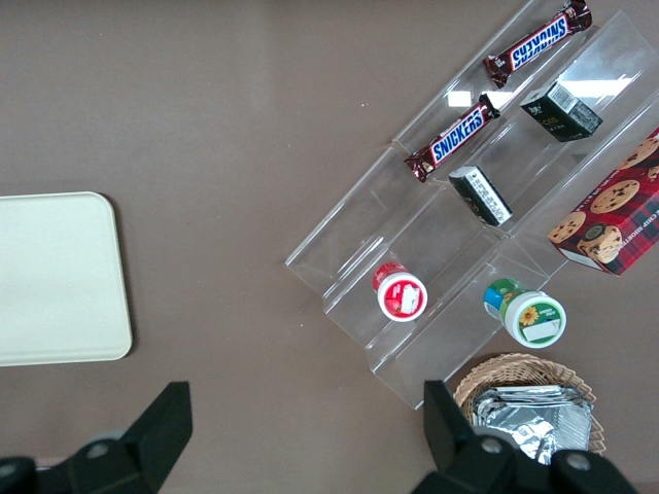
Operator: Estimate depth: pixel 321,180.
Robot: 23.3 in.
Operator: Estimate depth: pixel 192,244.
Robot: 24.1 in.
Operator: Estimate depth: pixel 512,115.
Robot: 22.0 in.
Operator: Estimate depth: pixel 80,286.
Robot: 24.5 in.
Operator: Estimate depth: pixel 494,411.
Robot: 23.1 in.
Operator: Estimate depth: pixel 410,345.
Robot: 21.5 in.
